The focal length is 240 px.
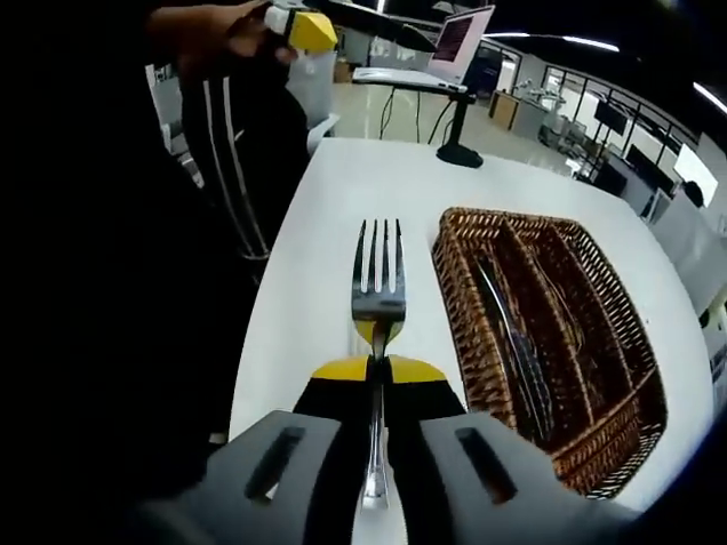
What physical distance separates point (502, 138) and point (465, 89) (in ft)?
13.623

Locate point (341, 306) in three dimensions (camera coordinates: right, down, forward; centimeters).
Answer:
(-2.0, 3.1, 22.0)

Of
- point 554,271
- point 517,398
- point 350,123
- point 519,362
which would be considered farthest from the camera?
point 350,123

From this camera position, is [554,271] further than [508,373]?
Yes

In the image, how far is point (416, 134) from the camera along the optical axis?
9.312 feet

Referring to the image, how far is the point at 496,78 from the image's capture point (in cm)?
370.7

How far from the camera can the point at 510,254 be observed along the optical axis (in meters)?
0.235

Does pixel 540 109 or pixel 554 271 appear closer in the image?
pixel 554 271

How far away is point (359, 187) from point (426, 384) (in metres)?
0.316

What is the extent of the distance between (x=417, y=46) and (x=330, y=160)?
0.903 ft

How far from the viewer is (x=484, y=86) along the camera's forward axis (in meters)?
4.074

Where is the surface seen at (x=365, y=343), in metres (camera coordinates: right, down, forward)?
(0.001, 0.060, 0.199)

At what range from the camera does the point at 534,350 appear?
0.595ft

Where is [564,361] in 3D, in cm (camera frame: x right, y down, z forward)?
(16.9, 8.2, 14.3)

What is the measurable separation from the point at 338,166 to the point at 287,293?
0.885ft

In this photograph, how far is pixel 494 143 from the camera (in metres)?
3.060

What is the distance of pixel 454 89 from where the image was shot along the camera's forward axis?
0.398 metres

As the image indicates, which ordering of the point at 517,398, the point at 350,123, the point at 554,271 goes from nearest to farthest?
the point at 517,398, the point at 554,271, the point at 350,123

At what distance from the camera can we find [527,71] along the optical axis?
310.2 cm

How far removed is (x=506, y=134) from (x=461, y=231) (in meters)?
5.062

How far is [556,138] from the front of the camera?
3443 mm

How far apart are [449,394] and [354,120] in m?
3.801
